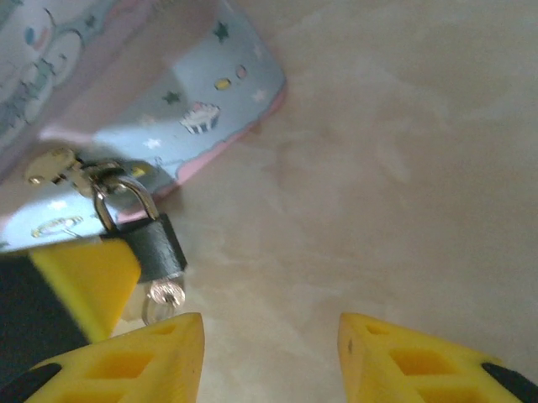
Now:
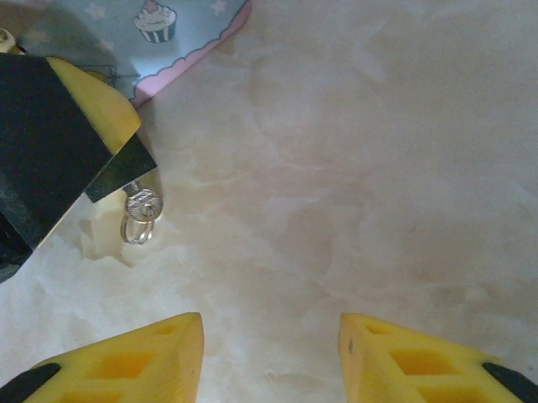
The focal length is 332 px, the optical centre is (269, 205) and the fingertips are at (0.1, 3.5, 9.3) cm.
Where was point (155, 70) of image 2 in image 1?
[197, 153]
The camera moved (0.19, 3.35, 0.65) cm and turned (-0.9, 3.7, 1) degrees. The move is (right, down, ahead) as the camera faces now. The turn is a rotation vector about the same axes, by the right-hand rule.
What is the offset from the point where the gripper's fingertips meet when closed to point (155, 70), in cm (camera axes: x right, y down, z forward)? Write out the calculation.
In image 1: (197, 153)
Lens distortion: small
With the camera's turn undone = (197, 153) rotated by (0.9, -3.7, -1) degrees = (173, 148)
Disparity in y = 148 - 70 = 78 px
Pixels from centre = 148 - 205 = -57 px
Depth = (focal length * move down - pixels from centre * move ahead) / disparity = (332 * 3.35 - (-57) * 0.65) / 78 = (1112.2 - (-37.05)) / 78 = 1149.25 / 78 = 14.7 cm
Right of the camera = (x - centre x) * depth / focal length = (155 - 269) * 14.7 / 332 = -5.0 cm
Down from the camera = (y - centre y) * depth / focal length = (70 - 205) * 14.7 / 332 = -6.0 cm
Offset = (right, down, depth) - fingertips = (-5.0, -6.0, 14.7) - (0.1, 3.5, 9.3) = (-5.1, -9.5, 5.4) cm
If I closed now, would that point be between the fingertips? no
